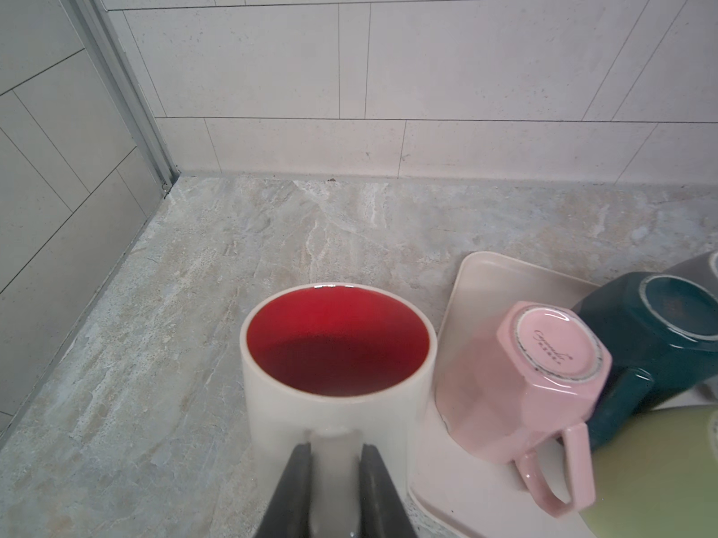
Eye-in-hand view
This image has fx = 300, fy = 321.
> depth of the surface at 43,151
31.9 centimeters
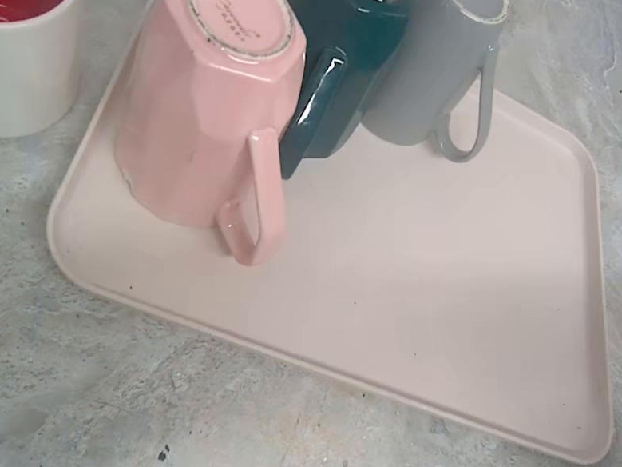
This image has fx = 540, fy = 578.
> depth of the surface at 608,230
47.2 centimeters
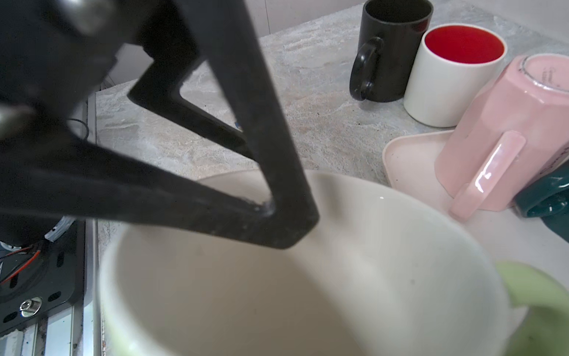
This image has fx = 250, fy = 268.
> depth of the surface at 338,14
52.4 centimeters
